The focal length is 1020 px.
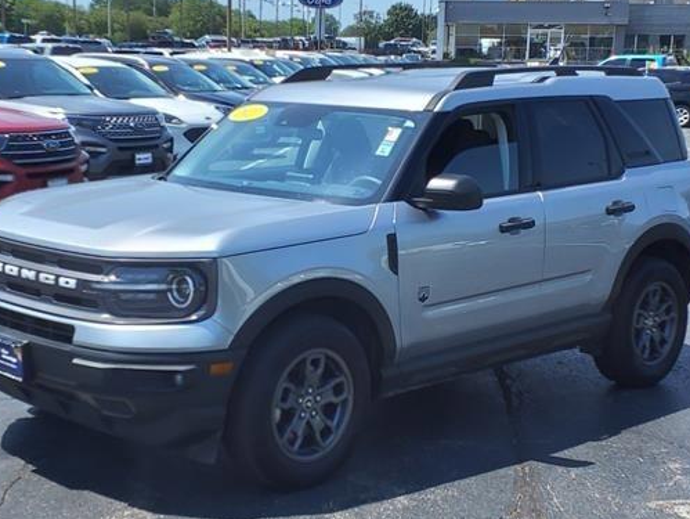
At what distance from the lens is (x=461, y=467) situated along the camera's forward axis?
15.9 ft

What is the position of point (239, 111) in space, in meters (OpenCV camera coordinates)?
(-0.60, -0.84, 5.80)

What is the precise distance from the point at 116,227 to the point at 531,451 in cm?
233

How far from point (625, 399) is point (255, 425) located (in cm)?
273

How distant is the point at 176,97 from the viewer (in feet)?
48.9

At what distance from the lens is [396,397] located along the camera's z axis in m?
5.87

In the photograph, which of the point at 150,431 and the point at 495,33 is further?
the point at 495,33

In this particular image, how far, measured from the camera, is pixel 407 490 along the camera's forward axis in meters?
4.57

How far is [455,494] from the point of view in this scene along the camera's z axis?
4547 mm

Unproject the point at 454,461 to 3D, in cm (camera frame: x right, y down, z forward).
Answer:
(52, 96, 493)

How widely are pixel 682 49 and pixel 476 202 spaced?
74.3 meters

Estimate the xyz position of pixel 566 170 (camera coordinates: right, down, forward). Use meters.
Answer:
(1.21, -0.48, 5.62)

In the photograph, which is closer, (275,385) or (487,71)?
(275,385)

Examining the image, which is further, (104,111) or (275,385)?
(104,111)

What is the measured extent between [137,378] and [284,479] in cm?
85

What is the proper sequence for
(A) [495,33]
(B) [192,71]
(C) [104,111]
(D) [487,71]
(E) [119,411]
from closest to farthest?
(E) [119,411]
(D) [487,71]
(C) [104,111]
(B) [192,71]
(A) [495,33]

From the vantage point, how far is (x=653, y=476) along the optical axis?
15.9 feet

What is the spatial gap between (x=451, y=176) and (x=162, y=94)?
1089 centimetres

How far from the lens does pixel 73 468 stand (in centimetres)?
468

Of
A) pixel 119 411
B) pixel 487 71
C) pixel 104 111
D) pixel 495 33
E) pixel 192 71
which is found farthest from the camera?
pixel 495 33

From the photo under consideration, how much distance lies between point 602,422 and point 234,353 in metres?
2.44

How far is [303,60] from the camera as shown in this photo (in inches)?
1243

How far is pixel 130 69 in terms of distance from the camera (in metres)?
15.3
